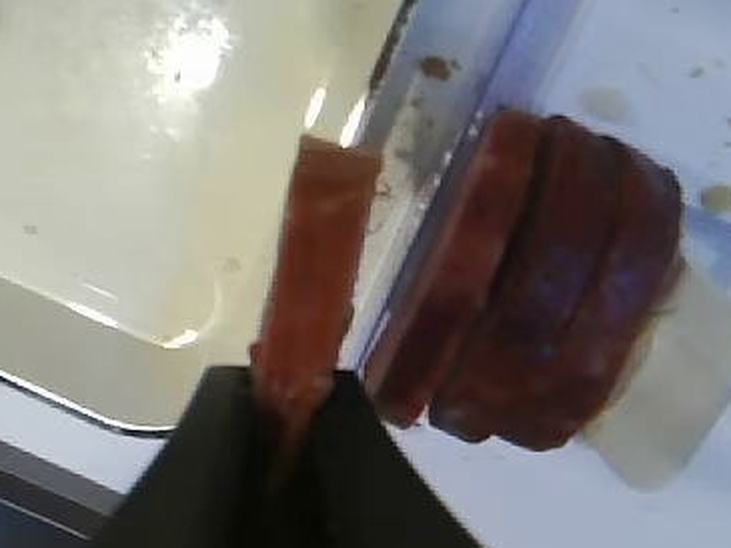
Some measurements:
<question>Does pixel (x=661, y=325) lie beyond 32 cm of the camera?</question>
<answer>nope</answer>
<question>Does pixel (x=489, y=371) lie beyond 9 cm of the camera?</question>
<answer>yep</answer>
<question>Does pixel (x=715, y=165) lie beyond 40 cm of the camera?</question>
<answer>nope</answer>
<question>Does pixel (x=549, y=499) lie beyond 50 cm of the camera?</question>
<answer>nope</answer>
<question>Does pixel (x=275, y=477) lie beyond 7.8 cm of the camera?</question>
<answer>yep</answer>
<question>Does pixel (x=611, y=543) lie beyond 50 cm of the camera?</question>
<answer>nope</answer>
